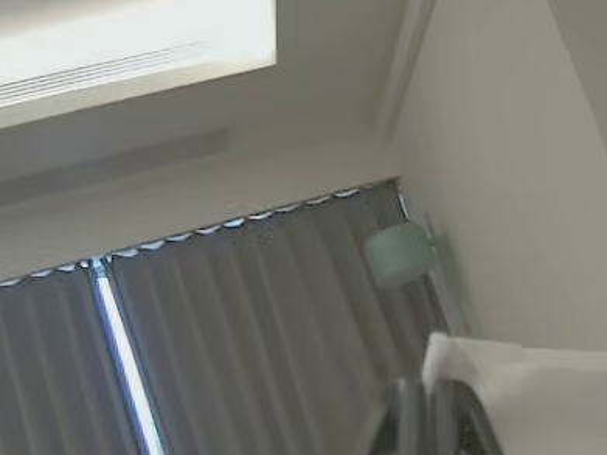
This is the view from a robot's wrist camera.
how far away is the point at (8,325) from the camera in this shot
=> 3535 mm.
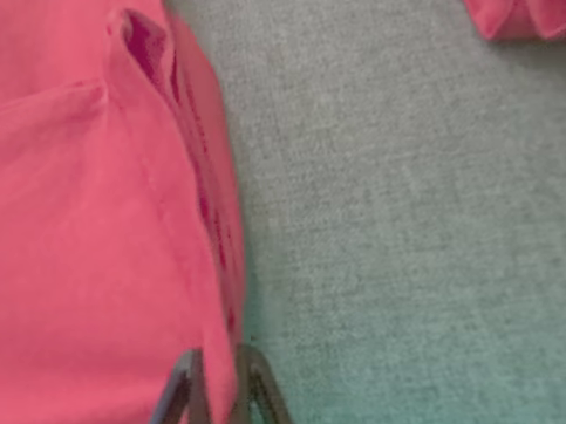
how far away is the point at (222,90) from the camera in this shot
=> 150 mm.
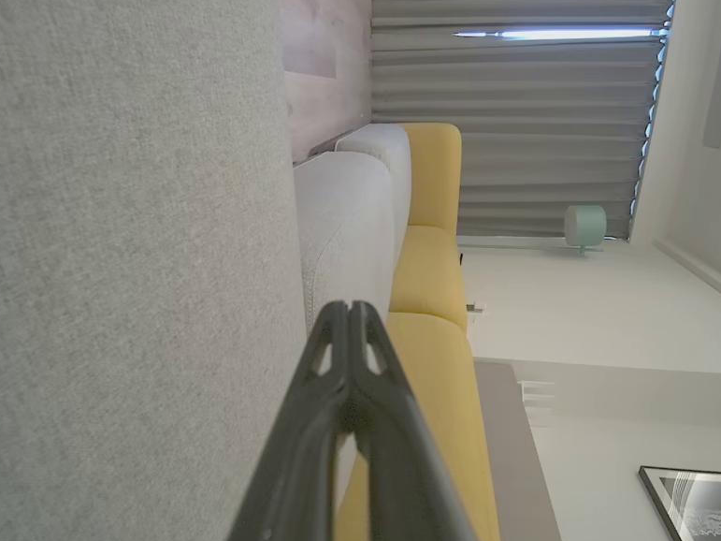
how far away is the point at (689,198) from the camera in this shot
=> 3224 mm.
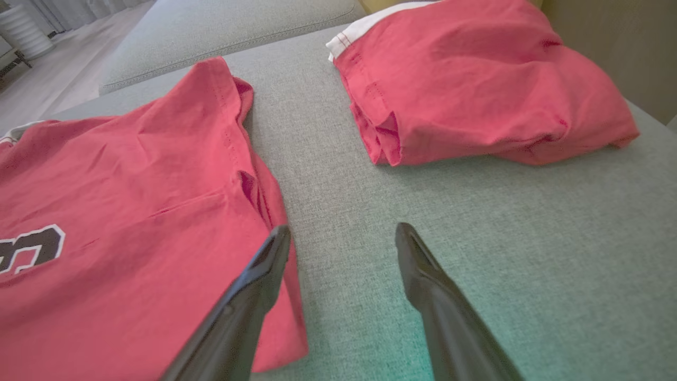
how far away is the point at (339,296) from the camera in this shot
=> 122 mm.
